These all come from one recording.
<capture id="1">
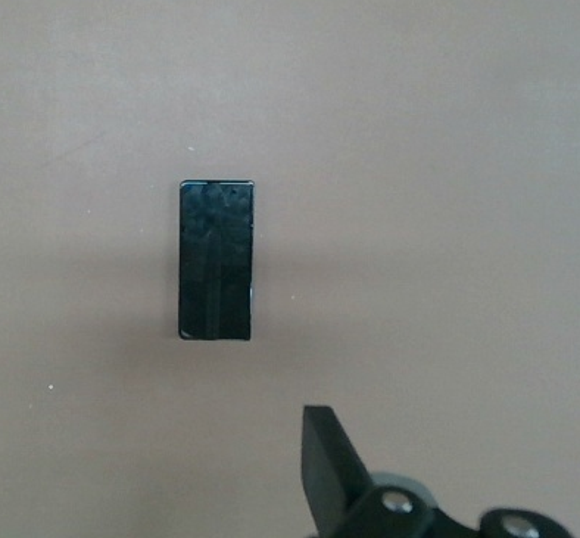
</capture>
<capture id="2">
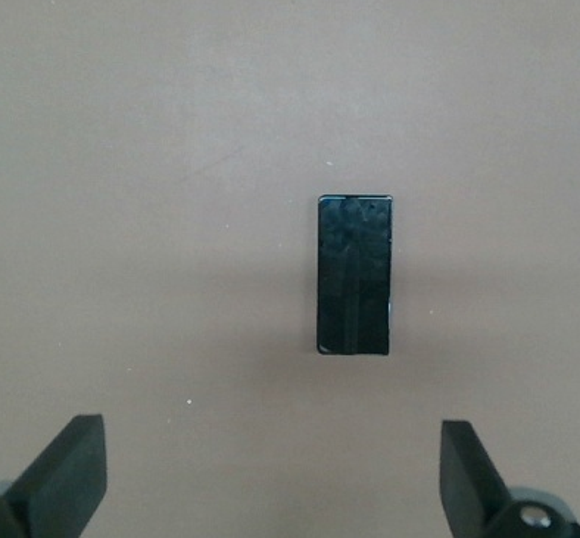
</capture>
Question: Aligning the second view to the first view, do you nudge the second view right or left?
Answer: left

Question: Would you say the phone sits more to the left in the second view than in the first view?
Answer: no

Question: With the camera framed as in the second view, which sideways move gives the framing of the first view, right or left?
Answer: right

